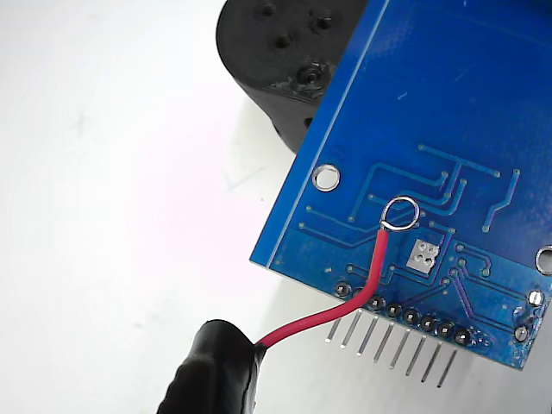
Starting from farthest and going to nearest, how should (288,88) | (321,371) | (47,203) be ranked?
(47,203), (321,371), (288,88)

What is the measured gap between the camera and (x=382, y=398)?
0.767 ft

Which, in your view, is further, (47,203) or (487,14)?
(47,203)

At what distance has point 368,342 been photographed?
24.3 centimetres

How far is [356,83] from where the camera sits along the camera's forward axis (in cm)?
19.0

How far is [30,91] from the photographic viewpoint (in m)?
0.341

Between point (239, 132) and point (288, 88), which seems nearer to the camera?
point (288, 88)

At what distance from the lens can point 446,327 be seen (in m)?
0.162

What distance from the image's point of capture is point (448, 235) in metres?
0.170

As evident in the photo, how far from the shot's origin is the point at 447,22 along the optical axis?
187mm

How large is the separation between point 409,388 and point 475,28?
144 millimetres

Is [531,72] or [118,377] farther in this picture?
[118,377]

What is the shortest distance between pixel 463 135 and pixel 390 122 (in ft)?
0.078

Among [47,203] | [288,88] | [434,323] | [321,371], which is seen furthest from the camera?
[47,203]

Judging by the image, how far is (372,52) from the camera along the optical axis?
191 millimetres

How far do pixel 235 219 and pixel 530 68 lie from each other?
0.501ft

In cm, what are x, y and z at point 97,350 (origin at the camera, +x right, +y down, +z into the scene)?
(-9.7, 7.1, 27.6)

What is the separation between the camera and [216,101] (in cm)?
29.7

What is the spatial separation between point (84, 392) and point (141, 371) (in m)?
0.038

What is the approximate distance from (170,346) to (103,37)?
0.192m

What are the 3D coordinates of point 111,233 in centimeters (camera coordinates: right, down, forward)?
(-9.2, 1.2, 29.2)

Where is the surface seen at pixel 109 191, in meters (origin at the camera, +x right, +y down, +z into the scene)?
(-0.096, -0.009, 0.300)

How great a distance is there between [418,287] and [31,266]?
226 millimetres
